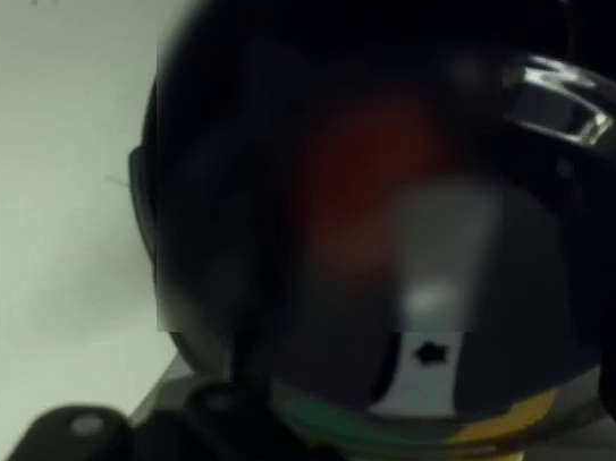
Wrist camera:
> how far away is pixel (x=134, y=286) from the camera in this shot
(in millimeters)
282 mm
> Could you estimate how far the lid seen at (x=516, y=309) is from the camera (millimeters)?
162 mm
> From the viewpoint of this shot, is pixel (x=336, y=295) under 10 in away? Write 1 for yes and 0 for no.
1
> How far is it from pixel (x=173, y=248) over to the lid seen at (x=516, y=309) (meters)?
0.068 m
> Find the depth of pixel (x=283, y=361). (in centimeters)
17.4 cm
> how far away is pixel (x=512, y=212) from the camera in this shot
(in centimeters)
15.1 cm
